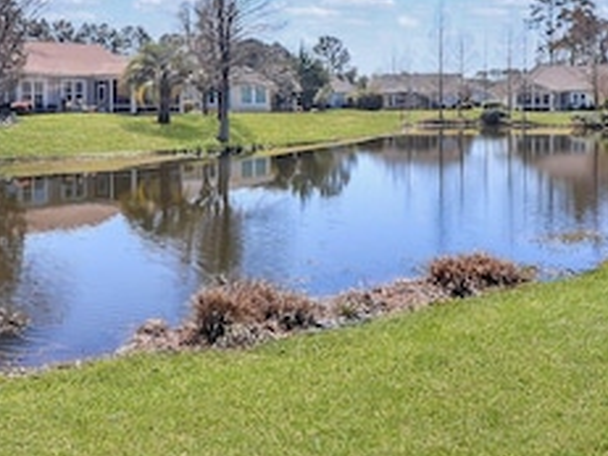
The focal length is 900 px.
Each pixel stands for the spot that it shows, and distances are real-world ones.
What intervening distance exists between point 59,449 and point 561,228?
1709 cm

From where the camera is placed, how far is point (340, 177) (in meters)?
35.6

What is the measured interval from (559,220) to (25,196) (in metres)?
16.0

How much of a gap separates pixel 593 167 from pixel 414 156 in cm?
1004

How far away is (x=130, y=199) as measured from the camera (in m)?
28.0

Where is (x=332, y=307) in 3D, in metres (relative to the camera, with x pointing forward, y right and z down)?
(12.99, 0.39, 1.07)

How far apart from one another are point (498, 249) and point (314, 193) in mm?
11568

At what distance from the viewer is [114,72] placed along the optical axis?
66.3 meters

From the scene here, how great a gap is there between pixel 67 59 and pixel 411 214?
4696cm

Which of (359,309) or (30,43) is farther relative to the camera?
(30,43)

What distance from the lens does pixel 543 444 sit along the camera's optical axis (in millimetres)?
6828

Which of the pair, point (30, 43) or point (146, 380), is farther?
point (30, 43)

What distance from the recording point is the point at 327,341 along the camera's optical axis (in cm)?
1064

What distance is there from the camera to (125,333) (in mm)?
12814

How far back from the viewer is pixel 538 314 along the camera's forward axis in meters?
11.1

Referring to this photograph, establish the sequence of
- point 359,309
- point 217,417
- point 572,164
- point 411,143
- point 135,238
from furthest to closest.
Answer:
1. point 411,143
2. point 572,164
3. point 135,238
4. point 359,309
5. point 217,417

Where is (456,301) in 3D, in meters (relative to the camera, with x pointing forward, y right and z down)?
(12.95, 2.12, 0.98)

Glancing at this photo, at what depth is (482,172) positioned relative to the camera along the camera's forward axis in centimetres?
3740

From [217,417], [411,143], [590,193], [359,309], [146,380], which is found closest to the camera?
[217,417]

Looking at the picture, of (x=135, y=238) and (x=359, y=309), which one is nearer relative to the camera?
(x=359, y=309)

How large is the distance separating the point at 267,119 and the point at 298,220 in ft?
121

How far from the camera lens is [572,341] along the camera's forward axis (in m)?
9.63

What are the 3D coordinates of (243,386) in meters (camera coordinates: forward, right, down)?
(8.66, -0.58, 1.44)
